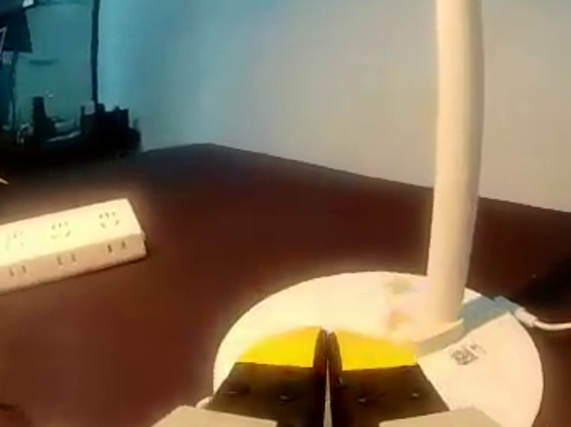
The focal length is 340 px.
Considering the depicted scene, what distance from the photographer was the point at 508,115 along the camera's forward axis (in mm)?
317

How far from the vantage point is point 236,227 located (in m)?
0.326

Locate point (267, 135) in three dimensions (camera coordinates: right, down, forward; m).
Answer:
(-0.039, -0.162, 0.698)

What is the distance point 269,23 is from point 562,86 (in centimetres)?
54.7

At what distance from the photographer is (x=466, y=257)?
12.8 cm

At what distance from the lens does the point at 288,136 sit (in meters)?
0.650

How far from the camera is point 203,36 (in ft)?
2.691

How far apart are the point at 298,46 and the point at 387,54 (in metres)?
0.195

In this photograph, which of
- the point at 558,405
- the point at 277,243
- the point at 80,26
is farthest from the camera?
the point at 80,26

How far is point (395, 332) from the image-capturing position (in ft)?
0.477

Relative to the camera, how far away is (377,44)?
0.446 meters

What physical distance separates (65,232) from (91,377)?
5.65 inches

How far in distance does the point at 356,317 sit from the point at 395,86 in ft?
1.266

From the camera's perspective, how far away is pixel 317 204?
0.380 meters

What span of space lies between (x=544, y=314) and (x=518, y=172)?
0.236 m

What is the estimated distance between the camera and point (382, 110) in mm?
475

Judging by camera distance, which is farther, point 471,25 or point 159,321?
point 159,321

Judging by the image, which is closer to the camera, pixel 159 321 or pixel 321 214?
pixel 159 321

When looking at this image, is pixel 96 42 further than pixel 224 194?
Yes

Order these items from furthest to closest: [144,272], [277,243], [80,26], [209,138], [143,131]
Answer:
[80,26] > [143,131] > [209,138] > [277,243] > [144,272]

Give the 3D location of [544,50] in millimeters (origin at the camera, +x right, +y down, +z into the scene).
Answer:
(276, -170, 258)

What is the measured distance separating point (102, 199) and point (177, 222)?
165 millimetres

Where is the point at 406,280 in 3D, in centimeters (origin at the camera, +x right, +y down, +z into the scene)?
(7.1, 4.2, 19.3)
